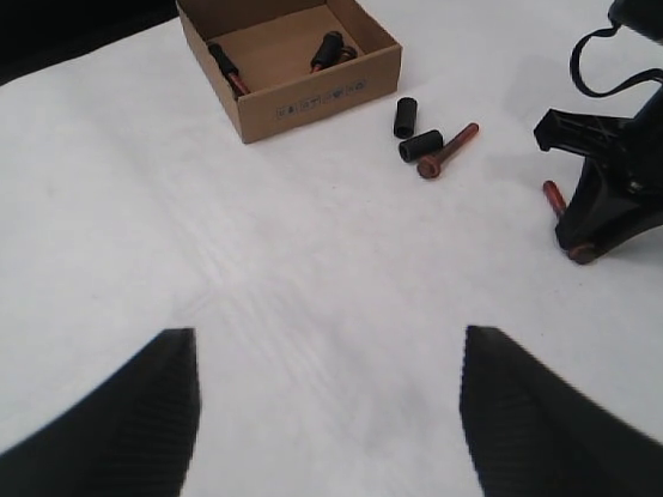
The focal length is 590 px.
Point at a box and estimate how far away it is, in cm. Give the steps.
Location: (312, 103)
Edge pixels: (205, 73), (372, 16)
Size in pixels = sqrt((372 - 205)^2 + (73 - 16)^2) = 176 px
True size: about 16.0 cm
Distance = focal length * true size / size in pixels = 590 * 16.0 / 176 = 53.6 cm
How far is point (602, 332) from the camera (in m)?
0.408
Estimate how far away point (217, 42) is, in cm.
56.8
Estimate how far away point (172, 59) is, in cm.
57.0
